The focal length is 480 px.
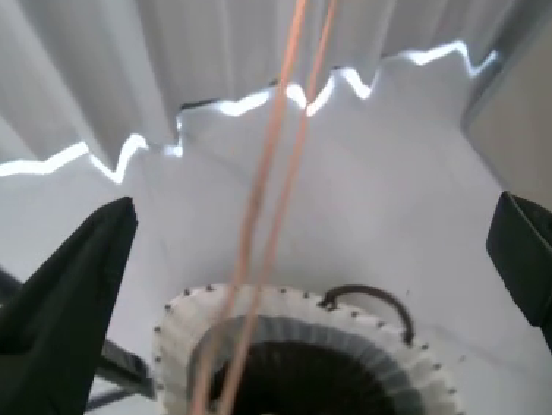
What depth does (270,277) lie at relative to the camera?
47.27 inches

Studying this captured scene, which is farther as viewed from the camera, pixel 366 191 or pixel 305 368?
pixel 366 191

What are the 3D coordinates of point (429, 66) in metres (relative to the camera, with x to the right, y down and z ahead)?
(0.493, -0.453, 1.532)

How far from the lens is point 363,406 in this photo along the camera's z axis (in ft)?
3.183

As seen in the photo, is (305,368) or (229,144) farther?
(229,144)

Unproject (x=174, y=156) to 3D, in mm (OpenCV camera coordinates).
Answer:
(-288, -146, 1346)

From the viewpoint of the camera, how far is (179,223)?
4.125 ft

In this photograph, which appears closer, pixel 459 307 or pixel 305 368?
pixel 305 368

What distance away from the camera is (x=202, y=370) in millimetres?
850

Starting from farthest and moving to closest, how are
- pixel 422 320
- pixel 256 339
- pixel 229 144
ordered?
pixel 229 144 > pixel 422 320 > pixel 256 339

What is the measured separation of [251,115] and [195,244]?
438 mm

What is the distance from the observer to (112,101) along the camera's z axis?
1.160 metres

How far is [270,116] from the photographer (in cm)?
140.8

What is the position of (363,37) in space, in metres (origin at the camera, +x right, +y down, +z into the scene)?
(0.247, -0.481, 1.349)

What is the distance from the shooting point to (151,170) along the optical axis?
4.336 feet

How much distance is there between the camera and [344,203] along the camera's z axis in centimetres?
130.4

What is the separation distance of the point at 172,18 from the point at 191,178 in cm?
43.4

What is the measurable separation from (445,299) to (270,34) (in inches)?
31.82

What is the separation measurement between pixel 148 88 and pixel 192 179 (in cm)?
28.7

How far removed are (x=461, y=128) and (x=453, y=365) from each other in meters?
0.705

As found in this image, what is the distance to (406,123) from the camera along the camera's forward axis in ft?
4.725

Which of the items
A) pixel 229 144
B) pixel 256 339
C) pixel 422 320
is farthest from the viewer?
pixel 229 144

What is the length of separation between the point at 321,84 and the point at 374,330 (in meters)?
0.902
